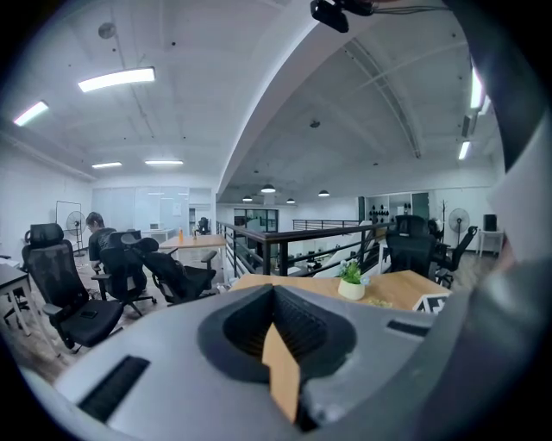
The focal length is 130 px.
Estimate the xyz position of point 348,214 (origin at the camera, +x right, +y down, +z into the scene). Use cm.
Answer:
(341.1, -26.0, 550.9)

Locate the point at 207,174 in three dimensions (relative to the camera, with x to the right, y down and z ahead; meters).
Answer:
(-2.603, -1.762, 4.579)

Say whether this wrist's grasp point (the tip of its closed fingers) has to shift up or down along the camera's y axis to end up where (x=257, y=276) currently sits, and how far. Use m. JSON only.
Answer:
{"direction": "down", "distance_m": 0.316}

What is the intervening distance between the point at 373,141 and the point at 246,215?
616.3cm

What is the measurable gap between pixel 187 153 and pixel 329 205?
6406 millimetres

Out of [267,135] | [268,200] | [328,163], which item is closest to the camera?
[267,135]

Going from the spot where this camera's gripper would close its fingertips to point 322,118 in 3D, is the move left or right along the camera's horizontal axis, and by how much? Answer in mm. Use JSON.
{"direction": "right", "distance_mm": 1144}

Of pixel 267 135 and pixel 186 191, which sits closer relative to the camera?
pixel 267 135

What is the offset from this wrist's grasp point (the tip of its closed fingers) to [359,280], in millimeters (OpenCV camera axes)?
(380, 226, 395)

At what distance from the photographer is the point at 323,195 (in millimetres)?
5844

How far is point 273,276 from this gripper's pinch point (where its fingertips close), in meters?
0.760

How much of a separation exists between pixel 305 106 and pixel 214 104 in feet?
6.542

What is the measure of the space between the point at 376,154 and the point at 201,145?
246.59 inches

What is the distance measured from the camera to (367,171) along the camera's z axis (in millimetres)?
4811

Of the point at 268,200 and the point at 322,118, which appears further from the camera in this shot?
the point at 268,200

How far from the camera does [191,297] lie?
101.9 centimetres

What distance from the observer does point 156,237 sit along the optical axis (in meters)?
3.365

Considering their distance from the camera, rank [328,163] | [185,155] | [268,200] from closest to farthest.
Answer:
[185,155], [328,163], [268,200]

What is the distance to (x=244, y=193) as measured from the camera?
21.278 ft

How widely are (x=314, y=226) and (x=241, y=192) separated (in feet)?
13.551

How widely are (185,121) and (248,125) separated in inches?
107.93

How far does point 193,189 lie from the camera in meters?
4.430

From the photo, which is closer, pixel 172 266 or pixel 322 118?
pixel 172 266

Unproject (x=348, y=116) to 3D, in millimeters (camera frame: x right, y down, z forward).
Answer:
(1766, -2487, 2400)

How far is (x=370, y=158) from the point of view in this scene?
4.228 m

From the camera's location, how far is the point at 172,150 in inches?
135.92

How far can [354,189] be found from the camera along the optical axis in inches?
205.26
